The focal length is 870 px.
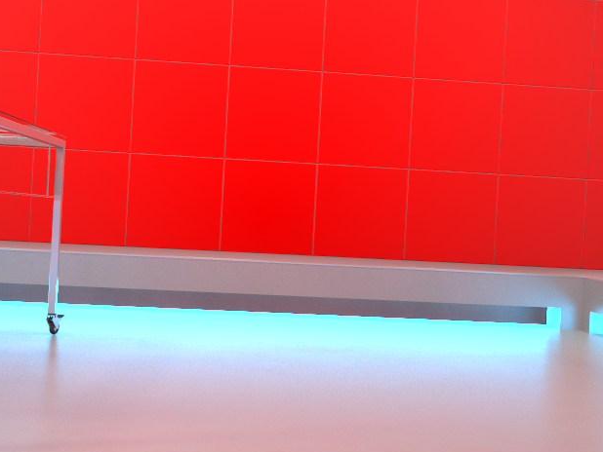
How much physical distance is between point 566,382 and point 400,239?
219 centimetres

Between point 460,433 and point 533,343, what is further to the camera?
point 533,343

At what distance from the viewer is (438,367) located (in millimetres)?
2721

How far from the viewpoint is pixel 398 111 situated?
4691mm

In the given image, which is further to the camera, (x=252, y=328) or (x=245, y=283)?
(x=245, y=283)

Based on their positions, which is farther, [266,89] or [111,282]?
[266,89]

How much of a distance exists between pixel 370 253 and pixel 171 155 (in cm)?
119

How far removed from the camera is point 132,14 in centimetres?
463

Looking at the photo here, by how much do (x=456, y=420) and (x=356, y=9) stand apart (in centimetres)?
314

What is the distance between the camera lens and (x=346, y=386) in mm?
2350

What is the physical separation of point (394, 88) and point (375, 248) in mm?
883

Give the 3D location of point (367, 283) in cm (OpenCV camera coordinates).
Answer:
(30, 26, 389)

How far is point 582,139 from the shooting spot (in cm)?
473

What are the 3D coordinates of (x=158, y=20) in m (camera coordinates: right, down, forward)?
(-0.76, -1.09, 4.63)

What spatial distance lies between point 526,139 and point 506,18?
0.68 m

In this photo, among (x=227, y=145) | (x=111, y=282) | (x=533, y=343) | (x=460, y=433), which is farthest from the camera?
(x=227, y=145)

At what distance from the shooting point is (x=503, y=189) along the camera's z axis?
4.72 meters

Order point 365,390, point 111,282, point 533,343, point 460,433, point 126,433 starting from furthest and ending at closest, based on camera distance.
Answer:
point 111,282 → point 533,343 → point 365,390 → point 460,433 → point 126,433

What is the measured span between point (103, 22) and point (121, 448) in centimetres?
341

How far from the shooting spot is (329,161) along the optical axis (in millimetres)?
4679

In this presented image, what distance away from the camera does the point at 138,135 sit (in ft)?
15.2

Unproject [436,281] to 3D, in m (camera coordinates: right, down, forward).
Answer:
(0.61, 0.25, 3.90)

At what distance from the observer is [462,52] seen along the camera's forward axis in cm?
470
